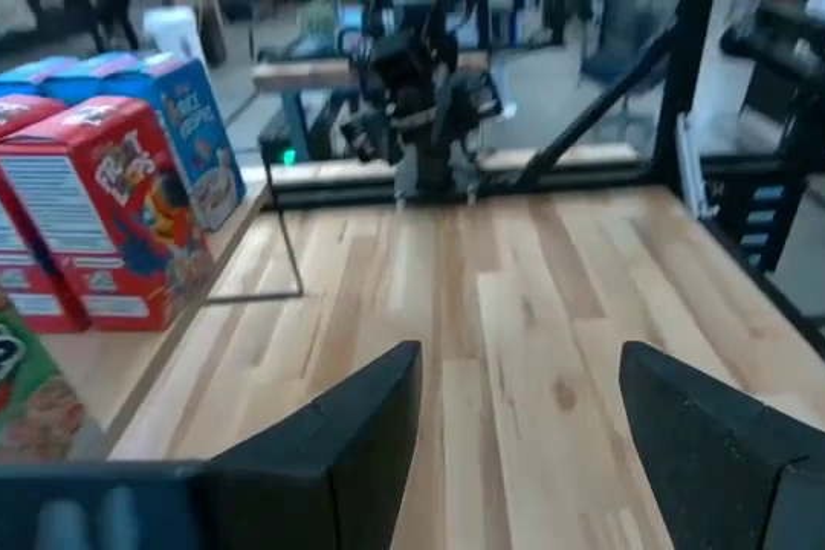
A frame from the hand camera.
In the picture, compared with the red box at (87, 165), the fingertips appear lower.
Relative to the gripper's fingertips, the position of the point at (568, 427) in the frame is lower.
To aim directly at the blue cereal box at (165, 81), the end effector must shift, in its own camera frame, up.
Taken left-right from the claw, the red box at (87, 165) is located 8 inches left.
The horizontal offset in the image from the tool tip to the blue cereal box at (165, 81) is 9 inches left.
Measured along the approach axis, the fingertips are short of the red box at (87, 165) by 6 inches.
